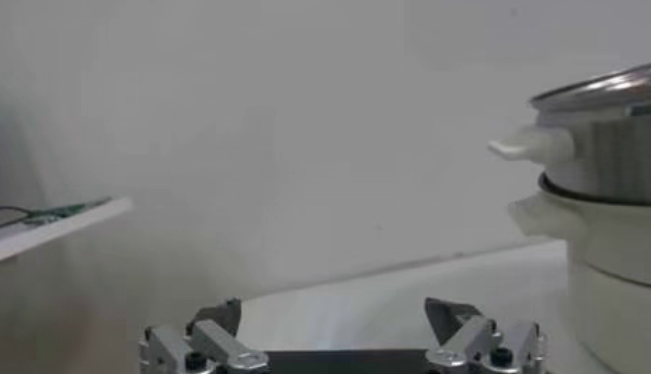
(1) the depth at point [573, 149] (cm)? Answer in JSON.
Solution: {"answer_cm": 32.8}
(2) What is the distance between the camera and point [413, 111] (cm)? Answer in JSON.
Solution: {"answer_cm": 67.3}
(3) What distance is there between point [413, 111] and point [573, 149] (cm)? Answer in JSON.
Solution: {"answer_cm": 35.8}
(4) Of point [505, 122] and point [587, 153], which one is farther from the camera? Answer in JSON.
Solution: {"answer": "point [505, 122]"}
(5) Say the depth of point [472, 48]. Use cm. Answer in JSON.
Solution: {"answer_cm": 64.8}
